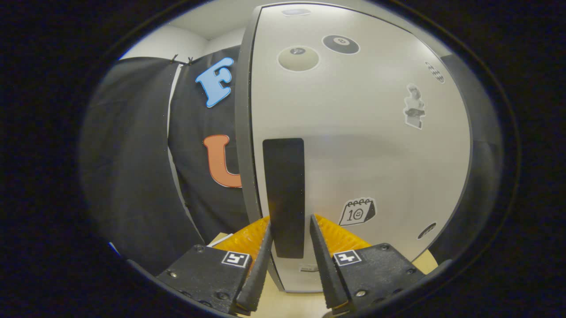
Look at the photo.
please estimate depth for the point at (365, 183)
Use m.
0.137

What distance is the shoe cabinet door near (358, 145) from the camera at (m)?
0.129

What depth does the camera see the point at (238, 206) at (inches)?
25.5

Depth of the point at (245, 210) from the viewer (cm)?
64.5

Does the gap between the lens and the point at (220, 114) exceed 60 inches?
no

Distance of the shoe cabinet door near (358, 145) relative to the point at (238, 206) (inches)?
25.7

